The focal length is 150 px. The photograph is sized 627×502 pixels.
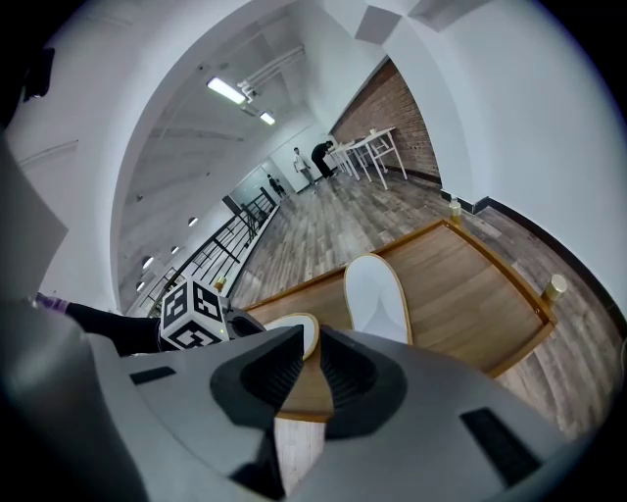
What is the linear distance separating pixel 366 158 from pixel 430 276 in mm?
3861

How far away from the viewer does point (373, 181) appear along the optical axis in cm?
243.2

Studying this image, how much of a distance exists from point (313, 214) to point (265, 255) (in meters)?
1.32

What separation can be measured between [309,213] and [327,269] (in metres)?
2.08

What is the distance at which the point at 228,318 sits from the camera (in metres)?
0.23

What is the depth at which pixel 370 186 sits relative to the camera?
92.85 inches

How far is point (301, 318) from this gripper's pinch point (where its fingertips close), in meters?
0.21

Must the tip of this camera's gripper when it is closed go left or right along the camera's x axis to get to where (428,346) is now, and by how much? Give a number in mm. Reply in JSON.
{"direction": "right", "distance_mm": 161}

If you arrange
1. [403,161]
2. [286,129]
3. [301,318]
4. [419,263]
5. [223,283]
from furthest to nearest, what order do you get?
[286,129] → [403,161] → [223,283] → [301,318] → [419,263]

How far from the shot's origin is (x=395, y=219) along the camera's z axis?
1.40 meters

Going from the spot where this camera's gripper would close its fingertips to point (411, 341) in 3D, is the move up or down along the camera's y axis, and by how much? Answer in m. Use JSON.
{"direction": "down", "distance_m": 0.063}

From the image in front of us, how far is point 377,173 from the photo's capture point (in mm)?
2658

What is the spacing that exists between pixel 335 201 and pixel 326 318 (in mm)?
2835

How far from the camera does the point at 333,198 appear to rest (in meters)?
3.02

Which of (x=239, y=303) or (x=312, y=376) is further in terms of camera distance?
(x=239, y=303)

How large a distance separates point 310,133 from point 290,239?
428.5cm

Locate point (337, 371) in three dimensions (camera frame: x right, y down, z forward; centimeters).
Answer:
(1.6, 7.2, 7.8)

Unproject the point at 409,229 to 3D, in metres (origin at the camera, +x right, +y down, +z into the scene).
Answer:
(0.878, -0.223, 1.177)

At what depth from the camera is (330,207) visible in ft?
8.98

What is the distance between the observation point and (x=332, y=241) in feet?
5.97

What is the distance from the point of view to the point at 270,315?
388 millimetres

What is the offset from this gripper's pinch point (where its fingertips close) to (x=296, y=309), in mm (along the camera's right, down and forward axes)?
(-31, 81, 245)

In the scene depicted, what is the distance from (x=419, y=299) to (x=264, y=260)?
2.81m

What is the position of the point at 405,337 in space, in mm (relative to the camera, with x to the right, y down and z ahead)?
(128, 114, 168)

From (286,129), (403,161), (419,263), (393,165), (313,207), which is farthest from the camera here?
(286,129)

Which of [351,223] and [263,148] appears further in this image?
[263,148]
